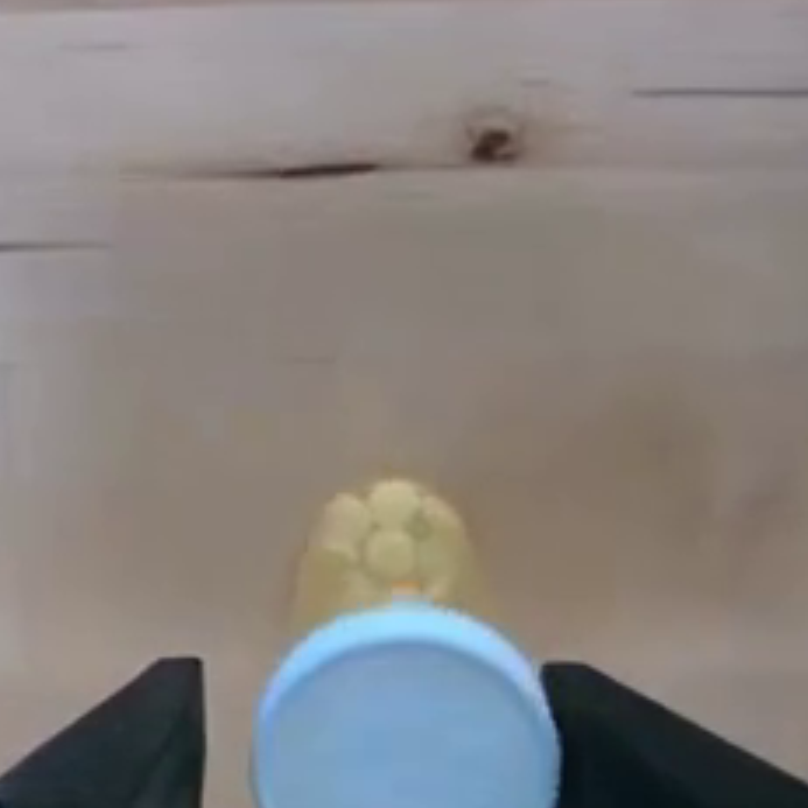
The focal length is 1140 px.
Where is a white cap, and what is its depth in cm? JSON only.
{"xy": [407, 739], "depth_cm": 9.6}
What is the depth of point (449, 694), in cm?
9.5
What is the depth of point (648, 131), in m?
0.137
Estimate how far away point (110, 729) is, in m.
0.087
